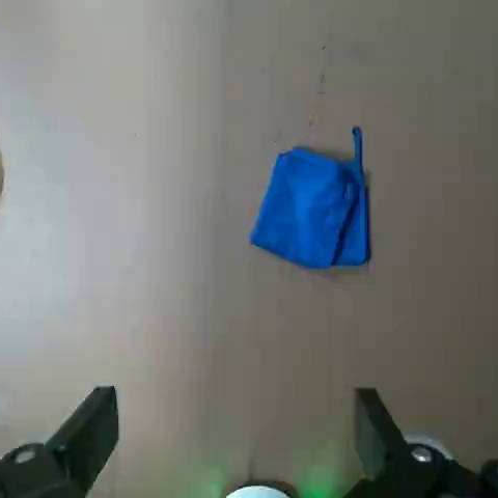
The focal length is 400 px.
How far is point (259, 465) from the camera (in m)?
0.656
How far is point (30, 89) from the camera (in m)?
0.533
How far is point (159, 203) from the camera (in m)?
0.566
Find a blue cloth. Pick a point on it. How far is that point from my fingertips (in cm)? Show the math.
Where the fingertips would meet: at (238, 391), depth: about 15.6 cm
Blue cloth: at (311, 223), depth: about 55.1 cm
Forward = object depth - fingertip depth = 55.1 - 15.6 = 39.5 cm
Right of the fingertips: about 7.8 cm
Down from the fingertips: about -9.2 cm
Straight-line distance = sqrt(forward^2 + right^2 + down^2) = sqrt(39.5^2 + 7.8^2 + (-9.2)^2) = 41.3 cm
